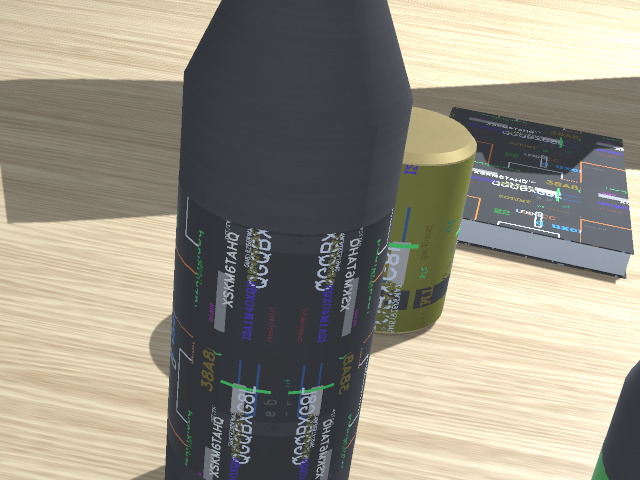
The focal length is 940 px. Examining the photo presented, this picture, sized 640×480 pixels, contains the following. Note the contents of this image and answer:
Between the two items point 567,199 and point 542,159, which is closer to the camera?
point 567,199

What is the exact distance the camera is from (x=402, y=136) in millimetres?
305

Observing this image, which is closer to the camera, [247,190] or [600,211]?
[247,190]

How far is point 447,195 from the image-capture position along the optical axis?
483 mm

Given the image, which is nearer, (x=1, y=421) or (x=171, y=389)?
(x=171, y=389)

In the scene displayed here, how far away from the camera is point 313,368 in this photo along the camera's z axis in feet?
1.067

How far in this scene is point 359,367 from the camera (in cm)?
34.4

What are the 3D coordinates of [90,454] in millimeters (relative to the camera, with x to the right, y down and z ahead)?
(-101, 94, 414)

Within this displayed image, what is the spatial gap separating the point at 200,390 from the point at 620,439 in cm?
14.7

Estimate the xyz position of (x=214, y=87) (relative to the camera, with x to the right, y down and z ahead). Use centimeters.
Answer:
(-3.2, -4.6, 28.7)

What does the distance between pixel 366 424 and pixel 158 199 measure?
25.0 centimetres

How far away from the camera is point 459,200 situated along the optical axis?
1.620 ft

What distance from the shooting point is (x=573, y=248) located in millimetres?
611

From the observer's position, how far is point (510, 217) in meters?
0.626

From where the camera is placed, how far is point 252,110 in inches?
11.04

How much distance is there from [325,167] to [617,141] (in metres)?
0.547

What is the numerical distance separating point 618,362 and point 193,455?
274mm
